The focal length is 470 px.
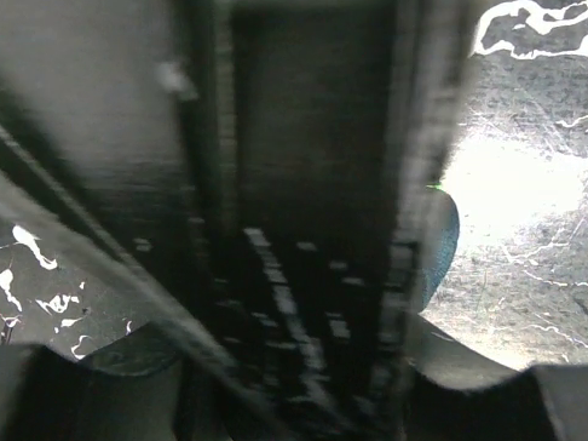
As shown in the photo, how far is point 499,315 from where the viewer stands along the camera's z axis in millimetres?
157

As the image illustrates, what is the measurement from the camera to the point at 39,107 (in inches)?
1.88

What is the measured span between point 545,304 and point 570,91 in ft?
0.236

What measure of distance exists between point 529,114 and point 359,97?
0.135 m

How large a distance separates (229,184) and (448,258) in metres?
0.116

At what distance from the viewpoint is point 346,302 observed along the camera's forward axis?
60mm

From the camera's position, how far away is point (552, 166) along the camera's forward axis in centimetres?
15.4

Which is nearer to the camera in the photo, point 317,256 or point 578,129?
point 317,256

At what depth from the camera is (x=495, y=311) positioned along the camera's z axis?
0.514 feet

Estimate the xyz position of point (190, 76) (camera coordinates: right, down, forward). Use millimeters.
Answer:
(-10, -13, 44)

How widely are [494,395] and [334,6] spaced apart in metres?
0.036

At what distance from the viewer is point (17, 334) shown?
16.3 cm

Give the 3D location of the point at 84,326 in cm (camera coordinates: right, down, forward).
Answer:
(-7.1, 3.6, 16.2)

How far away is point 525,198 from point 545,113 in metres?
0.029

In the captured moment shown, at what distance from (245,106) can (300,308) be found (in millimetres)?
29

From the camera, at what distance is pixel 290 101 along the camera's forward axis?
0.044m

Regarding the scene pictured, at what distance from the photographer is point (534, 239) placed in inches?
6.12

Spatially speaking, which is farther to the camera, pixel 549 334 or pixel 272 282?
pixel 549 334

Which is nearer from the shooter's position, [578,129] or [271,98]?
[271,98]

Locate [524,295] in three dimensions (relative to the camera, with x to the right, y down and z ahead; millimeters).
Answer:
(78, 25, 156)

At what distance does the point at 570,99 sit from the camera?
0.153 meters
